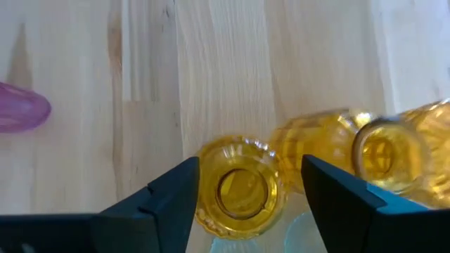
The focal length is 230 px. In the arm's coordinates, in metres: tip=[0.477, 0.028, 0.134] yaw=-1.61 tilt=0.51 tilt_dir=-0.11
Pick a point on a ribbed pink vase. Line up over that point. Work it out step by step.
Ribbed pink vase: pixel (25, 108)
Going straight down, the gripper lands at: (250, 166)
Error right in the image ≈ -0.199 m
Error up in the image ≈ 0.051 m
Image right, in the arm's axes = (cos(yaw), sin(yaw)) = (cos(-1.61), sin(-1.61)) = (-0.039, -0.999)
Image up, in the arm's axes = (-sin(yaw), cos(yaw)) = (0.999, -0.039)
Move = error right × image right + error up × image up = -0.199 × (-0.039, -0.999) + 0.051 × (0.999, -0.039) = (0.059, 0.197) m
Goal = tip + move = (0.477, 0.028) + (0.059, 0.197) = (0.536, 0.225) m
Length of the move = √(0.059² + 0.197²) = 0.206 m
Lined up before moving (within 0.02 m)? 0.206 ≥ 0.02, so no
